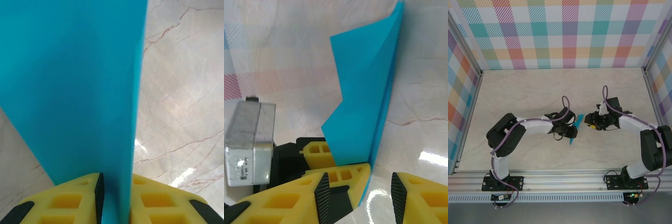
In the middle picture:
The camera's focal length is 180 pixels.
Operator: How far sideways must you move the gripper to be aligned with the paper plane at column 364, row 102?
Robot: About 0.4 cm right.
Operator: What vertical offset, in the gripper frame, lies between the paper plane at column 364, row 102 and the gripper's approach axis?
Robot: I'd say 1.5 cm up.
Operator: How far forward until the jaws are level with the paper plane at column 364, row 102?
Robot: About 6.7 cm, forward only.
